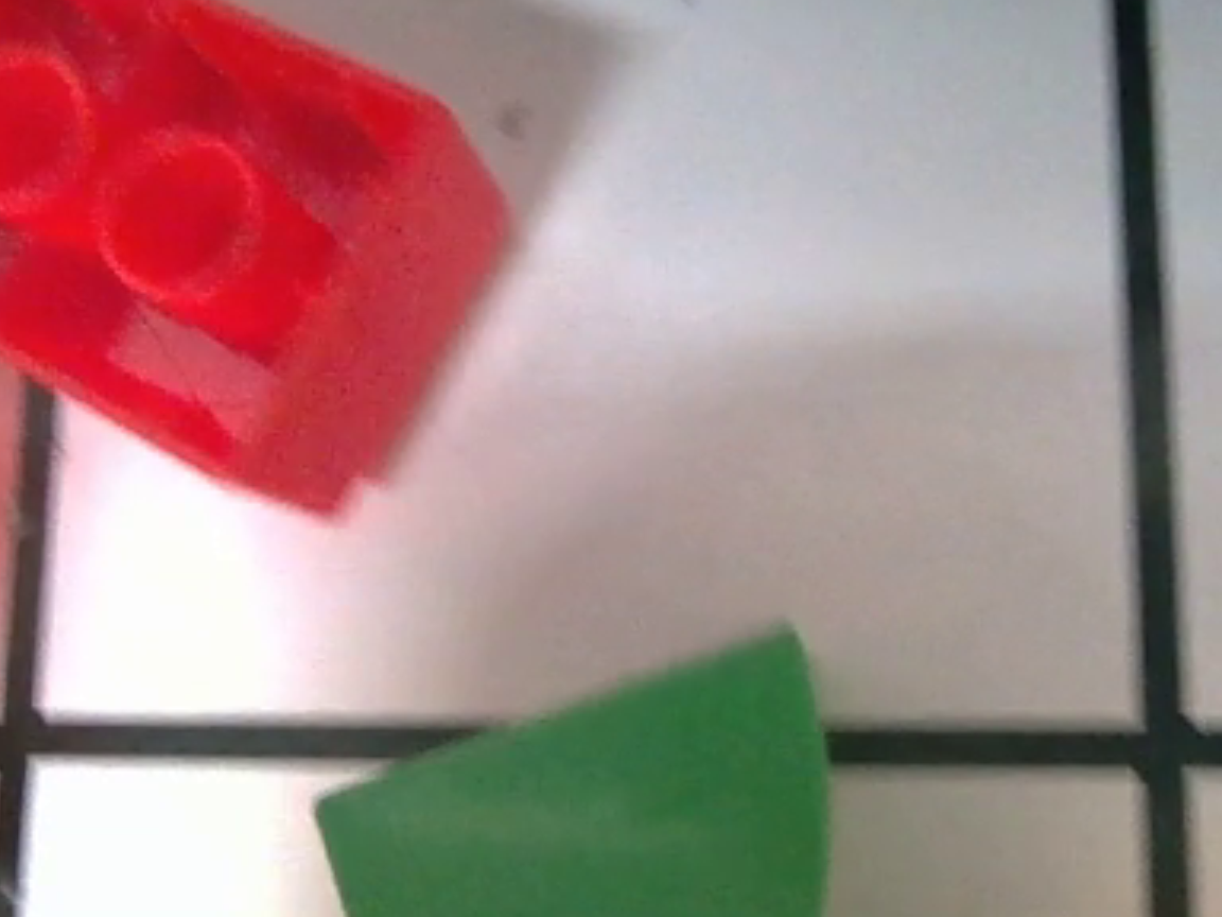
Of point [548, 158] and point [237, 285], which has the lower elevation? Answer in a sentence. It's point [548, 158].
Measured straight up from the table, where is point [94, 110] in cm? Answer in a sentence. Its height is 2.1 cm.
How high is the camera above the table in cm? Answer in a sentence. The camera is at 10.6 cm.
